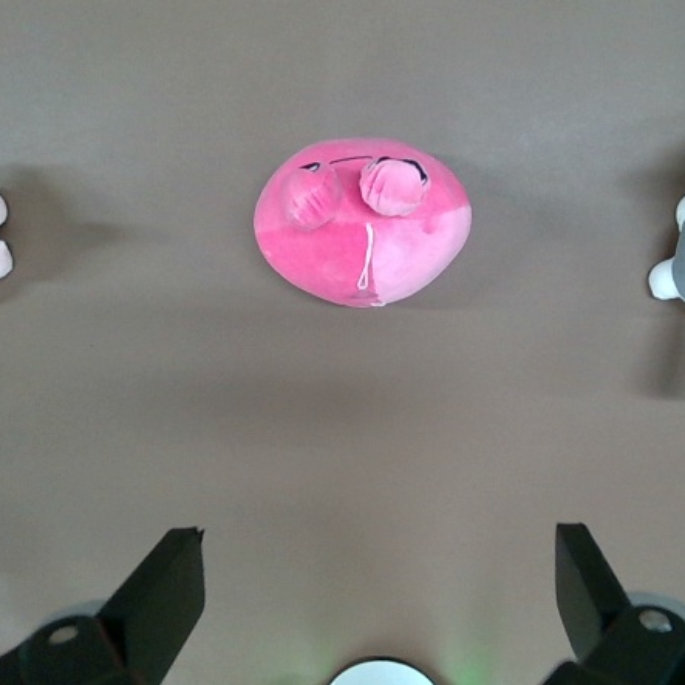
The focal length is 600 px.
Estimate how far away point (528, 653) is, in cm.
69.3
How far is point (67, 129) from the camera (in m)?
0.606
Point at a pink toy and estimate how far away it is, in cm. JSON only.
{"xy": [362, 218], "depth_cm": 46.0}
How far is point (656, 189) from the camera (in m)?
0.596
